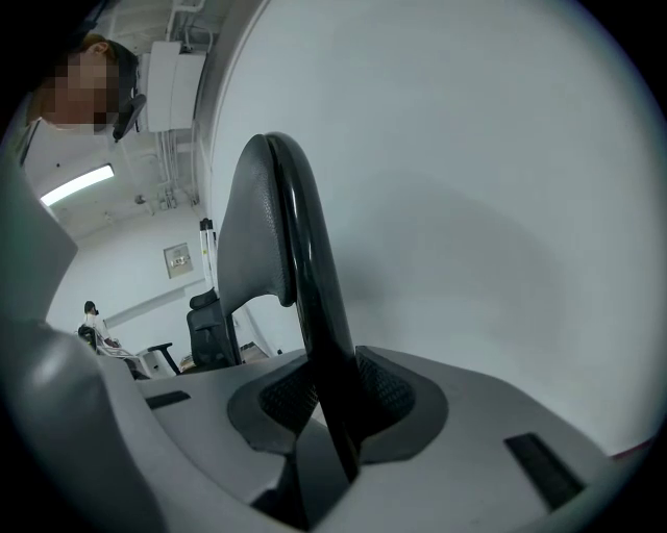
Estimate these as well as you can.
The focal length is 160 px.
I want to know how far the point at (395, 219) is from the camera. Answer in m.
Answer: 0.225 metres
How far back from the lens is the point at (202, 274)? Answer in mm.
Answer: 2239 millimetres
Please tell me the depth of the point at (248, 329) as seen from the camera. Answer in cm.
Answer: 224.3 centimetres
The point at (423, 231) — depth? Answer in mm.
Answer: 202 millimetres
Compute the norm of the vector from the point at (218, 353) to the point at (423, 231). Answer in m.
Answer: 1.700 metres
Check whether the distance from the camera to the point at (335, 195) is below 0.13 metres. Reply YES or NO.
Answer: NO
